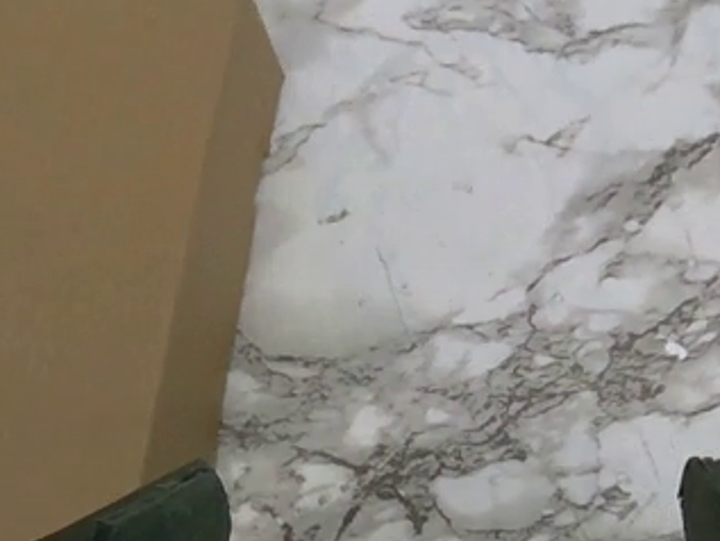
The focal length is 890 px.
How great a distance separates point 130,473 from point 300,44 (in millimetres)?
168

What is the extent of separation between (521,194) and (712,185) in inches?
2.88

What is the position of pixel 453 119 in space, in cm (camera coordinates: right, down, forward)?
(3.4, -5.3, 32.3)

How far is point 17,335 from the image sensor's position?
236 mm

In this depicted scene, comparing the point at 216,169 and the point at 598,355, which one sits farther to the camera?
the point at 598,355

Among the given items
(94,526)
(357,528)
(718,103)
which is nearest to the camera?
(94,526)

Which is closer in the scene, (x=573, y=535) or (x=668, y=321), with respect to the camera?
(x=573, y=535)

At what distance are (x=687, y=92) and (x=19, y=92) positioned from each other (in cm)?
22.5

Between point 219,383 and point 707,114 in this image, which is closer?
point 219,383

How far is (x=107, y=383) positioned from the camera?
0.233m

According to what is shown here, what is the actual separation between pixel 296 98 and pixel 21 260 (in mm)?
119

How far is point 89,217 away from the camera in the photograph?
0.800ft

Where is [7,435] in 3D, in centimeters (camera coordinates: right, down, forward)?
(-8.5, 4.1, 22.9)

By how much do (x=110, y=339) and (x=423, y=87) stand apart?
0.149 m

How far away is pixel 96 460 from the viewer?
228 mm

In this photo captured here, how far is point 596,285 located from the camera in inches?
12.17

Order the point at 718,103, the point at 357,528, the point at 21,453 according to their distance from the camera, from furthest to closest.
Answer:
the point at 718,103 → the point at 357,528 → the point at 21,453

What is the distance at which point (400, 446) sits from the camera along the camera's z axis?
0.292 metres

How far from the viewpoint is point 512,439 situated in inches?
11.57

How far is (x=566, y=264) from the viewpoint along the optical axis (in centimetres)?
31.1

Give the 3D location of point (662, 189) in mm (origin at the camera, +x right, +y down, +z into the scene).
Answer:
(111, -30, 320)

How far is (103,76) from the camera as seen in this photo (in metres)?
0.254

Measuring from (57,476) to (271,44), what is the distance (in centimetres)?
15.1
